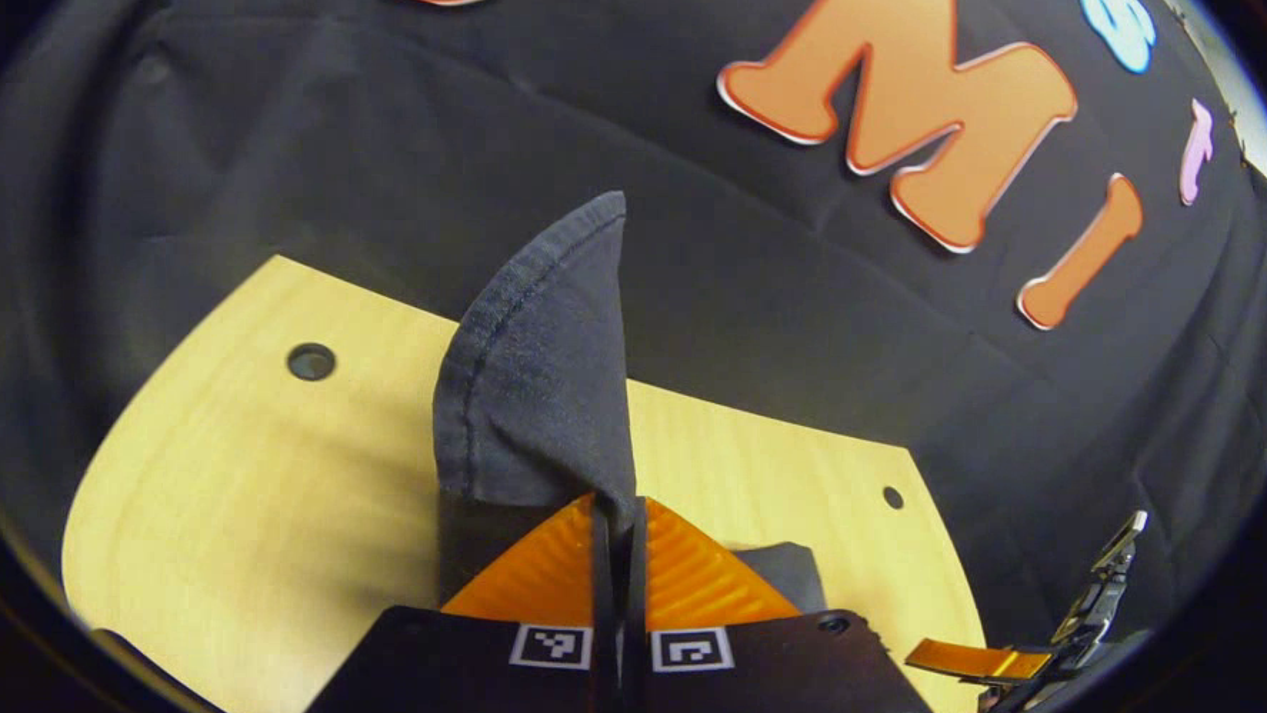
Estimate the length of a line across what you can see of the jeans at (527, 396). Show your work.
Actual size ≈ 5.9 cm
Edge pixels: (434, 399), (625, 393)
Size in pixels = √((625 − 434)² + (399 − 393)²) = 191 px
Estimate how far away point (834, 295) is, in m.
0.497
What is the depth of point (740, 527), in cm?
44.2
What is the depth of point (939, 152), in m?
0.376
